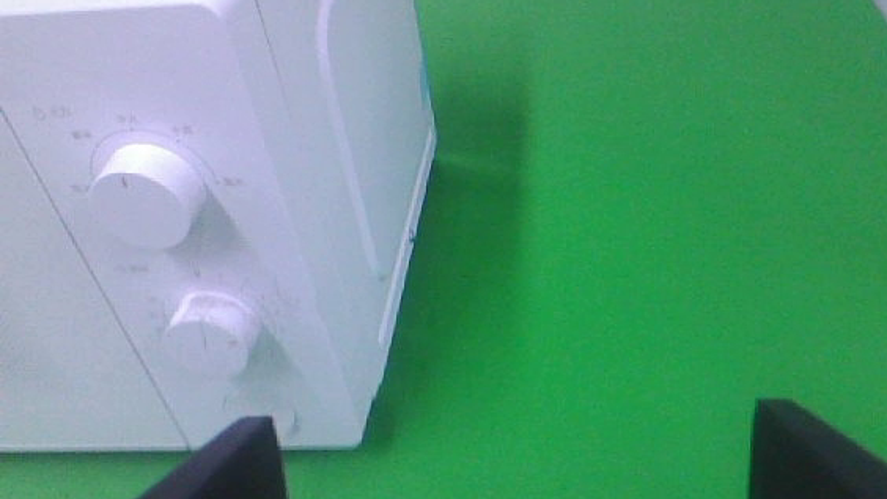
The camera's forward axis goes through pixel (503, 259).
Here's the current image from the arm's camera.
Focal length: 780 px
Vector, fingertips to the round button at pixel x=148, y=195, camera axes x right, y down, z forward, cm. (-12.7, -5.4, 16.2)
